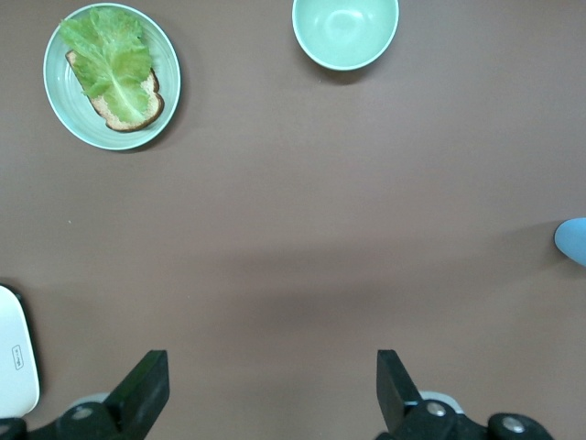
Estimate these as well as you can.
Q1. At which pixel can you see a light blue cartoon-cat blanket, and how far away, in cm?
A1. I can't spot any light blue cartoon-cat blanket.

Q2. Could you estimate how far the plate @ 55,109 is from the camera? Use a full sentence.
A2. The plate @ 55,109 has a depth from the camera of 51.1 centimetres.

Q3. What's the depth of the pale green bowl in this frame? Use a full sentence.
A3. From where the picture was taken, the pale green bowl is about 48.7 centimetres away.

